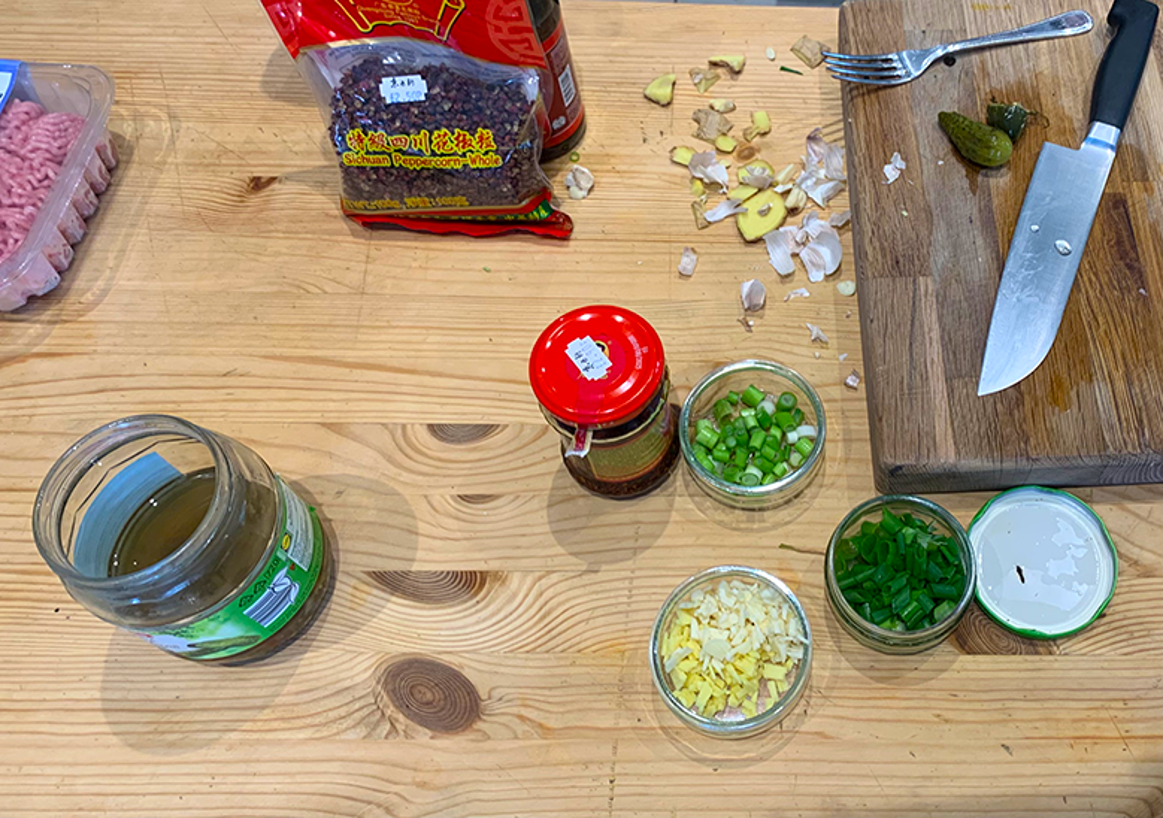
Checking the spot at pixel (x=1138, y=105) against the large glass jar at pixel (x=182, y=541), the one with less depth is the large glass jar at pixel (x=182, y=541).
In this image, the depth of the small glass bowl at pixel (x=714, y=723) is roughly 566 mm.
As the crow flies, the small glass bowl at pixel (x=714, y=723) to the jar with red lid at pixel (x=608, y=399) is 175 mm.
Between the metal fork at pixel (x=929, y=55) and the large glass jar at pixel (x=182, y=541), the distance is 521 mm.
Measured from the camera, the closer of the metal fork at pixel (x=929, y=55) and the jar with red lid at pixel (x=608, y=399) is the jar with red lid.
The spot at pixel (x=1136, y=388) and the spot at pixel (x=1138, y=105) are 185 mm apart.
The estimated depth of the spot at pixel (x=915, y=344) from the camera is 624 mm.
